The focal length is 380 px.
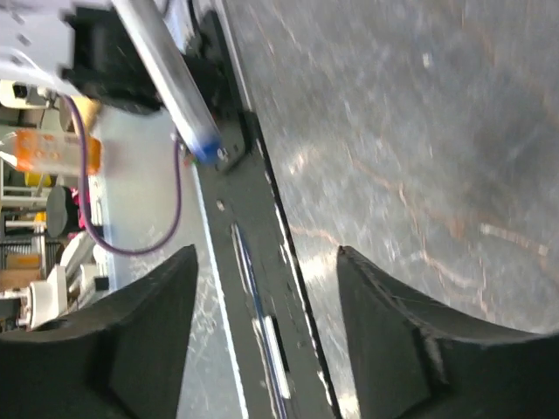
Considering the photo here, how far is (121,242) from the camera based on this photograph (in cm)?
66.1

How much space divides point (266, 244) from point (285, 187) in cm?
5.8

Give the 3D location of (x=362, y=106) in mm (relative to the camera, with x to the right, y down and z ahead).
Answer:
(60, -75, 275)

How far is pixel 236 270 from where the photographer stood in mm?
386

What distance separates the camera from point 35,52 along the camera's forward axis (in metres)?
0.302

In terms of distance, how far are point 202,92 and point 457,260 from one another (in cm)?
29.2

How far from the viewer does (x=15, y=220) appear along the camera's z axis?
3.226 m

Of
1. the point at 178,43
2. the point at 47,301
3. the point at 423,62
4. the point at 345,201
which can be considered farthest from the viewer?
the point at 47,301

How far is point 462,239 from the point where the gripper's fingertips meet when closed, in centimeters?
13.0

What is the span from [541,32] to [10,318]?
1.063 m

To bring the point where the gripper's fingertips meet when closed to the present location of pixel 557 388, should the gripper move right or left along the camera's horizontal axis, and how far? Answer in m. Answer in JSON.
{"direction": "right", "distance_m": 0.034}

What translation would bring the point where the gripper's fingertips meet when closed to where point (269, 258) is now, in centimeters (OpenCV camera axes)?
(-0.5, 2.8, 20.0)

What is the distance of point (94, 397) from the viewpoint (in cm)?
6.2

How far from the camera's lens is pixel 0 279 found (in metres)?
2.916

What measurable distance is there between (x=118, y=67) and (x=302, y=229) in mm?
205

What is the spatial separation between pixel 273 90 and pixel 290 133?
0.052 m

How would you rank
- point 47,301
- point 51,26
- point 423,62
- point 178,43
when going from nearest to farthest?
point 423,62, point 51,26, point 178,43, point 47,301

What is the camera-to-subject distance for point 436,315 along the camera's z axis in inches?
3.19

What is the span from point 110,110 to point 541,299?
0.755 metres

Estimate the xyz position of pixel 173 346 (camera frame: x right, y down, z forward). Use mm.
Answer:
(-31, 40, 108)

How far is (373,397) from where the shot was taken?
96 mm

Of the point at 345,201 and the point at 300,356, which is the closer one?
the point at 345,201

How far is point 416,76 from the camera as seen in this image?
0.244 m

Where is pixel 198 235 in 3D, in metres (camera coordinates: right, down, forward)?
(-0.096, 0.031, 0.449)

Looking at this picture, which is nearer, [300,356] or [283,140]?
[300,356]

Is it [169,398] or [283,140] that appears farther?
[283,140]

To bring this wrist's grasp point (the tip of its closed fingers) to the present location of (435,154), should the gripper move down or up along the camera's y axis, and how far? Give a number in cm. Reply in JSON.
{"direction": "up", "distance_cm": 5.1}
